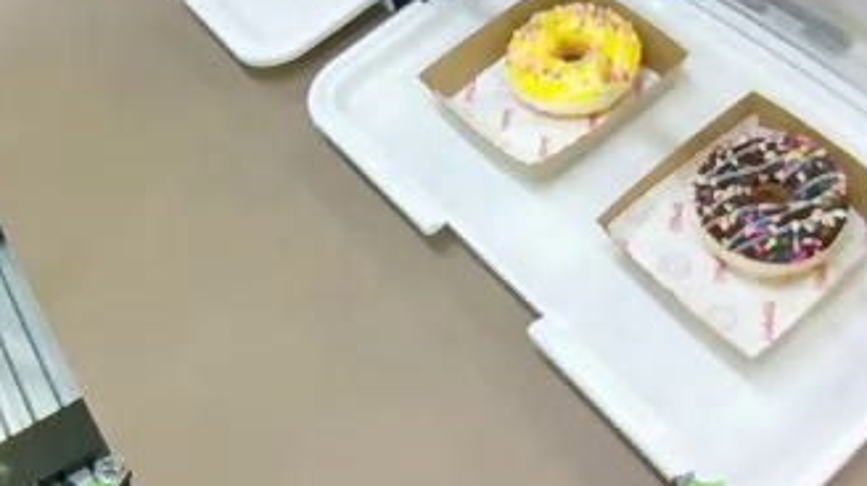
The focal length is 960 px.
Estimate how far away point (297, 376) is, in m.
0.60
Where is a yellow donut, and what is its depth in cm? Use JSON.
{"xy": [577, 51], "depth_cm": 64.5}
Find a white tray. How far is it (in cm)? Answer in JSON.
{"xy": [765, 426], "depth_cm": 47.7}
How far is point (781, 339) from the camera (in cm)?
50.2
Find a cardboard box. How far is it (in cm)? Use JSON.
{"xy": [471, 83], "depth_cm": 67.3}
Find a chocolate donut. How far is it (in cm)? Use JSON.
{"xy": [770, 196], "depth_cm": 51.9}
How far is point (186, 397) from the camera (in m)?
0.62
